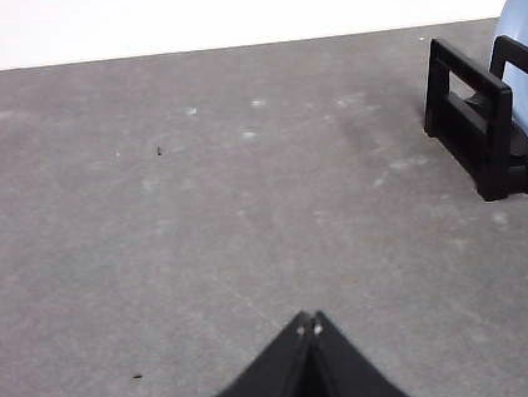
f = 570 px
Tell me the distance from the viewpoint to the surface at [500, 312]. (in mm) roughly 283 mm
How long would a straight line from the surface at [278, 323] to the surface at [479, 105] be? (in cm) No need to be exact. roughly 26 cm
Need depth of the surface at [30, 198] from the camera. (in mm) roughly 430 mm
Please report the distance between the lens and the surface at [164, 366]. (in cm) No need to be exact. roughly 28 cm
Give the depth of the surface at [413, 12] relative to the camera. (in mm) roughly 731 mm
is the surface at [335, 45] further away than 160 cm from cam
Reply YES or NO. NO
